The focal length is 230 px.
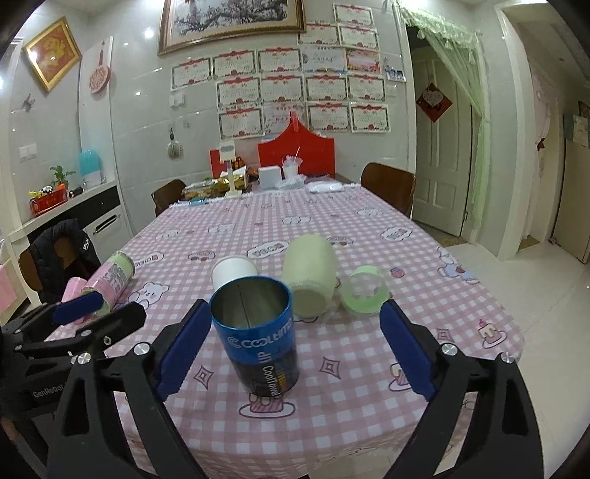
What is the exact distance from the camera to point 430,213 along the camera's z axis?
2.20 metres

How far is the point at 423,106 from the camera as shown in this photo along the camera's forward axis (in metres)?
1.80

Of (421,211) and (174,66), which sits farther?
(421,211)

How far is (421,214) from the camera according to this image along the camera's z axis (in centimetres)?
231.3

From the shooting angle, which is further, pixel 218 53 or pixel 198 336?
pixel 218 53

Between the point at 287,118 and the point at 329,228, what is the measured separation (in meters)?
0.99

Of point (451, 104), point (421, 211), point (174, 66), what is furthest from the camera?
point (421, 211)

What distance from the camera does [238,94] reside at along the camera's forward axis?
1.16m

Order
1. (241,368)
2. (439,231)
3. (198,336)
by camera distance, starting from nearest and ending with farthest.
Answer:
(198,336), (241,368), (439,231)

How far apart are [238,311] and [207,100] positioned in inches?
55.21

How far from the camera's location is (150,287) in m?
0.38

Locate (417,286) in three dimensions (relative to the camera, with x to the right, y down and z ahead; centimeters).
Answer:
(19.7, 7.6, 33.2)

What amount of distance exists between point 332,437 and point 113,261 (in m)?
0.45

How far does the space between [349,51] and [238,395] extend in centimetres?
167.0

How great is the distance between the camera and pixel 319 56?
1.09 meters

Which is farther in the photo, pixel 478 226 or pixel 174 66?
pixel 478 226

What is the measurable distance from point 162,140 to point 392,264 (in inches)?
58.44

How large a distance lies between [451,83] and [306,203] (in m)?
2.04

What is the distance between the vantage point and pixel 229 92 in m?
1.15

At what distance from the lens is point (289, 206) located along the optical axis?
0.74m

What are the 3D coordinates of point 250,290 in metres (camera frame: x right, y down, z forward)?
(-0.040, 0.045, 0.202)

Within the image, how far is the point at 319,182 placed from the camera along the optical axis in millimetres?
918

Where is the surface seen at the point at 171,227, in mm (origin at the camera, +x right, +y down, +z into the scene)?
(-386, -38, 653)
